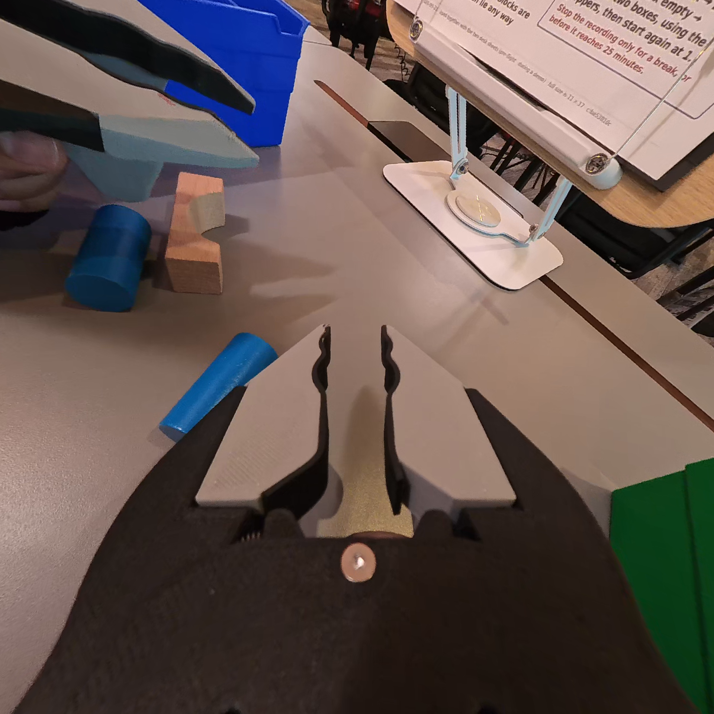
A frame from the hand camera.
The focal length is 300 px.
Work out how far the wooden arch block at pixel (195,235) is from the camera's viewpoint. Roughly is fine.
Looks like 190 millimeters.

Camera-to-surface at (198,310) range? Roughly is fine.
It's 196 millimeters away.

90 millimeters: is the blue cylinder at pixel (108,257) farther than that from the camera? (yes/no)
yes

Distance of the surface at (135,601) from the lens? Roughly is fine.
I'd estimate 48 millimeters.

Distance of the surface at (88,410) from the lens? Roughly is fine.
The depth is 148 millimeters.

